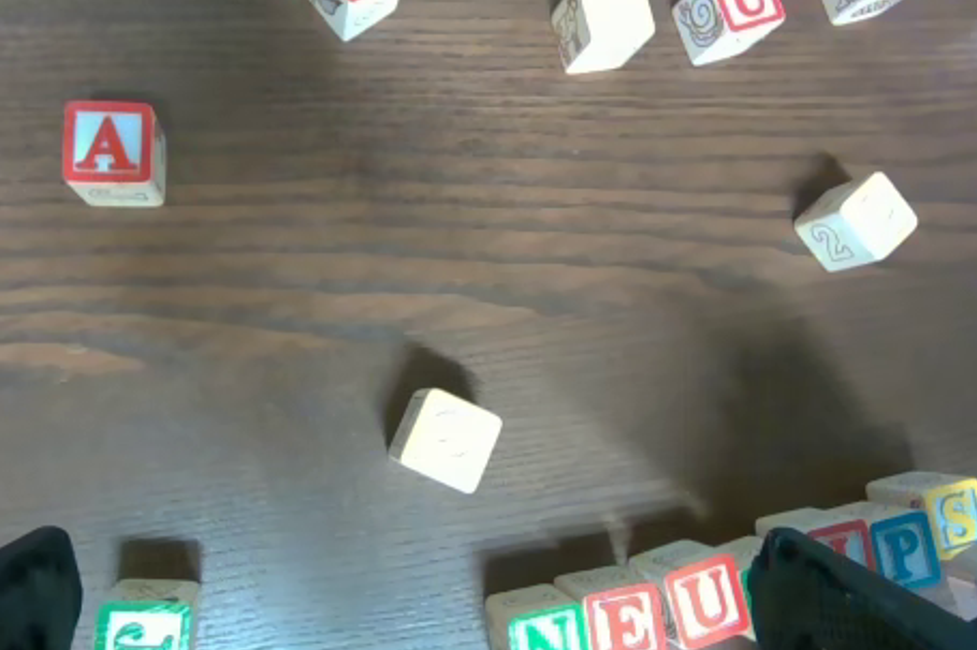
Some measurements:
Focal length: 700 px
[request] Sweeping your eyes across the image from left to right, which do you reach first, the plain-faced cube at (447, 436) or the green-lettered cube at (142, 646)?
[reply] the green-lettered cube
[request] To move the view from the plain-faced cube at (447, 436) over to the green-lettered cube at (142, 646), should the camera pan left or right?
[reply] left
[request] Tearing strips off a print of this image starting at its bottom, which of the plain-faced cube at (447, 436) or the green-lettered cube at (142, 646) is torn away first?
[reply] the green-lettered cube
